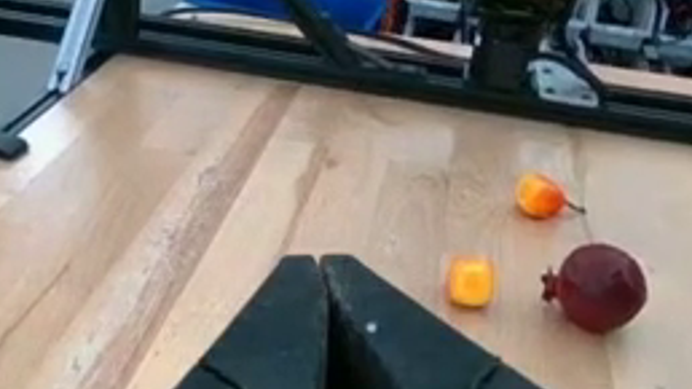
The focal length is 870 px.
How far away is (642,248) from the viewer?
0.611m

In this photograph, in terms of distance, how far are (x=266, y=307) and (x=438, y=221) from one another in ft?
1.719

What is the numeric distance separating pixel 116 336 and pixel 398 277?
177mm

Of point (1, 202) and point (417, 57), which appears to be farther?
point (417, 57)

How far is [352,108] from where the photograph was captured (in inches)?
30.22

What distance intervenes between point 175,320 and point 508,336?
18.4cm

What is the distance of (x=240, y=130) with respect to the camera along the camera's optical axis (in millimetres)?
698

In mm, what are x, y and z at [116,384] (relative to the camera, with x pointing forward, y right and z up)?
(420, -113, -93)

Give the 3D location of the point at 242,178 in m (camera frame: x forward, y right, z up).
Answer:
(0.628, -0.077, 0.012)

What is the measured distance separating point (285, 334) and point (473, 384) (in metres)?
0.018

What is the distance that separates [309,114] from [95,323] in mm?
338

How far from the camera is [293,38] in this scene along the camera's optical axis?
84.2cm

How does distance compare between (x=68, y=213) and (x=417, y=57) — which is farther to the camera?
(x=417, y=57)

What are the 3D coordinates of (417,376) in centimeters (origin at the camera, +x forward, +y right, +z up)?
(7.5, 0.6, -1.5)

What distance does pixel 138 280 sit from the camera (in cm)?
49.9

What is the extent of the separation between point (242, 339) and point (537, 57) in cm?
75.9

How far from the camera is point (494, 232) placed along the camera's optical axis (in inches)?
23.92

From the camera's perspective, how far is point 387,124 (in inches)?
29.36

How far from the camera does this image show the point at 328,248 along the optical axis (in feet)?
1.829

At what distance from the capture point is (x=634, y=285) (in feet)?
1.652
